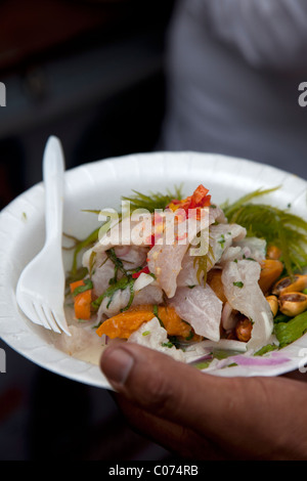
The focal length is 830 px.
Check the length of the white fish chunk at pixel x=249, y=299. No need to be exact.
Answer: around 5 centimeters
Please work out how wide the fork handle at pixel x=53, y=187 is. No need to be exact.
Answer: around 1 centimeter
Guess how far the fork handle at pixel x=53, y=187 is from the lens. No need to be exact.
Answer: around 54 centimeters
